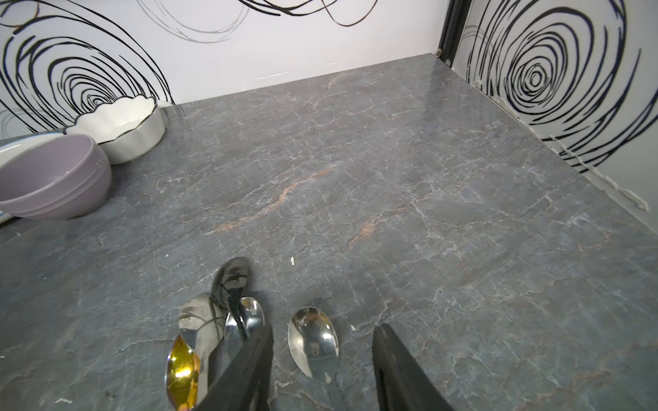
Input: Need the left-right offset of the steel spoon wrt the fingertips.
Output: Should be 8 millimetres left.
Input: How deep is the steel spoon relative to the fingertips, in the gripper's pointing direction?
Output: It's 53 millimetres.
